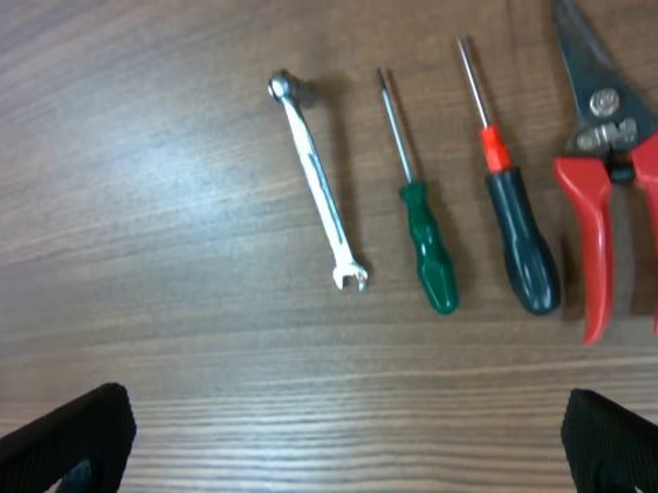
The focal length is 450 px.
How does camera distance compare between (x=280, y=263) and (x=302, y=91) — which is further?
(x=280, y=263)

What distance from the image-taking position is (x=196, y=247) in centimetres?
30.5

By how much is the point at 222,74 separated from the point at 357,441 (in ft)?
0.81

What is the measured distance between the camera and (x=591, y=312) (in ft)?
0.69

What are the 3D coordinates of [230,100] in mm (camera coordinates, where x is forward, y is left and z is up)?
(279, 61, 91)

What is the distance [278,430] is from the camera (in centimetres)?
30.4

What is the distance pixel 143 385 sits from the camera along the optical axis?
13.41 inches

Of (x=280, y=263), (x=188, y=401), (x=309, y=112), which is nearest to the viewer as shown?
(x=309, y=112)

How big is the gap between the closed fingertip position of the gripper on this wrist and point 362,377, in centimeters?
18.8

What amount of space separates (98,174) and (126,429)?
27.6cm

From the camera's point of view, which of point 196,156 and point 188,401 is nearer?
point 196,156

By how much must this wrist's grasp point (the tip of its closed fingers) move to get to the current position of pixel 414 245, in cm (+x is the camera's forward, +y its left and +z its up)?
(15.7, -4.5, 3.5)

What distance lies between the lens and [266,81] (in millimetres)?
269

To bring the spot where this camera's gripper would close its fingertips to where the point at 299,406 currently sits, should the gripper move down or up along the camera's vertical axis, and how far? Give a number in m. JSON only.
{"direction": "down", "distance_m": 0.071}

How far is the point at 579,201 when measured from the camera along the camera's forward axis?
8.09 inches

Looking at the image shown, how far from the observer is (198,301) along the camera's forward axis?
311mm

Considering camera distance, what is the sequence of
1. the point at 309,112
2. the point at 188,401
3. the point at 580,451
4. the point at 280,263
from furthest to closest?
the point at 188,401
the point at 280,263
the point at 309,112
the point at 580,451

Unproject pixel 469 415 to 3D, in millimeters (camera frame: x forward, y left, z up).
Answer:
(256, -82, -99)

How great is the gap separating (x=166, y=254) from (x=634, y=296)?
0.28m

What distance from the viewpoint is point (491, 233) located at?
237mm

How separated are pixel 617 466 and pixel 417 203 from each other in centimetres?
17.1

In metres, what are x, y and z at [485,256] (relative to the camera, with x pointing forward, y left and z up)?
(0.239, -0.086, -0.006)

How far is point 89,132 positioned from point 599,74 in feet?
1.05

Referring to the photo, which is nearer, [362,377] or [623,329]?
[623,329]

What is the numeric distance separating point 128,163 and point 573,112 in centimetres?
28.0

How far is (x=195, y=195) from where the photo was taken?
0.30 meters

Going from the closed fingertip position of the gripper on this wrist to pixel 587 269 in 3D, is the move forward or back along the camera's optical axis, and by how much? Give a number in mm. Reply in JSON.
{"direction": "forward", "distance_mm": 115}
